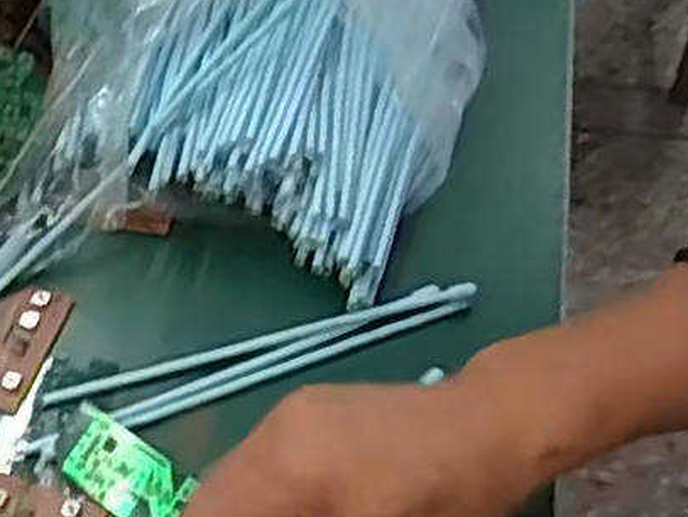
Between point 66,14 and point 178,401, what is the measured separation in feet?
0.610

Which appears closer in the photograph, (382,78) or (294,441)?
(294,441)

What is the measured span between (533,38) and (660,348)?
43.5 centimetres

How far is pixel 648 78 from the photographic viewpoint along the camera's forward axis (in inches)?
63.41

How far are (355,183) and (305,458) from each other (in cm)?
17.6

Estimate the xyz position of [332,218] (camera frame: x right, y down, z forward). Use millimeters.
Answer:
(-6, -18, 485)

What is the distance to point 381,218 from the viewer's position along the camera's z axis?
494 mm

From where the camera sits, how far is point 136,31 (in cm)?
50.1

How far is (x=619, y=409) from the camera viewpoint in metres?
0.368

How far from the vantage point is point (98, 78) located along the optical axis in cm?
49.2

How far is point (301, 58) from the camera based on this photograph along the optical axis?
52.2cm

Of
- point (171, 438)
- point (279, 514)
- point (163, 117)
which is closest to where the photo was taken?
point (279, 514)

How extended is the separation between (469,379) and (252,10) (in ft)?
0.783

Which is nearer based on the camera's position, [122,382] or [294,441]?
[294,441]

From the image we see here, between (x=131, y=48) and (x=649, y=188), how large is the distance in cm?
110.8

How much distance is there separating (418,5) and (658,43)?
1220 mm

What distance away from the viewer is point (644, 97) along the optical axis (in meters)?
1.596

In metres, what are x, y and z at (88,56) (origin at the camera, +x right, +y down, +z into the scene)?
(-0.114, -0.090, 0.478)

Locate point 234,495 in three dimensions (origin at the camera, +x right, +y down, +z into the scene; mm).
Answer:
(-36, 77, 352)

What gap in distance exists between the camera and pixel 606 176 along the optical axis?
4.890 feet

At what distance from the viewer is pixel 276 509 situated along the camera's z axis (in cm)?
34.8

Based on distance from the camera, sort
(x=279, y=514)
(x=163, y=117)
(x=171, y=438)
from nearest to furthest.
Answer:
(x=279, y=514) → (x=171, y=438) → (x=163, y=117)
